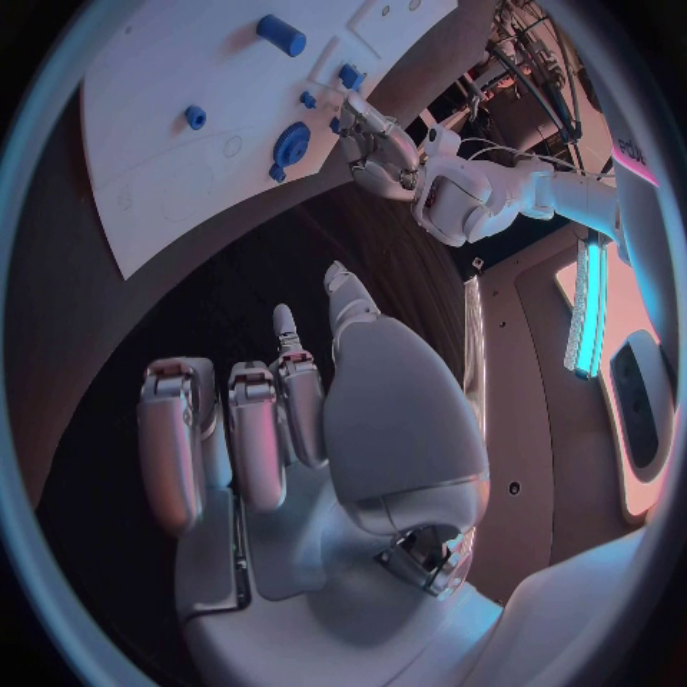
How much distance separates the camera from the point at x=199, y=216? 7.3 in
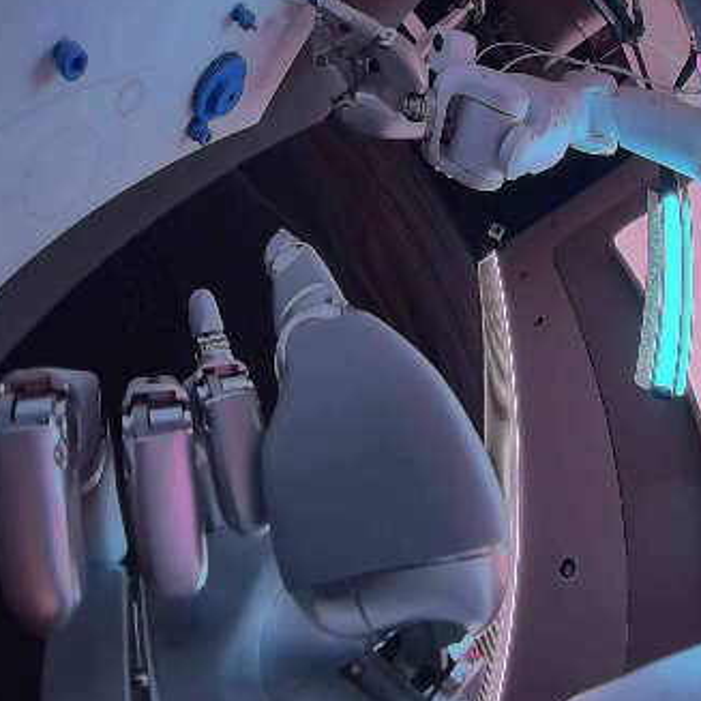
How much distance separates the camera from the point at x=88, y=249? 8.0 in
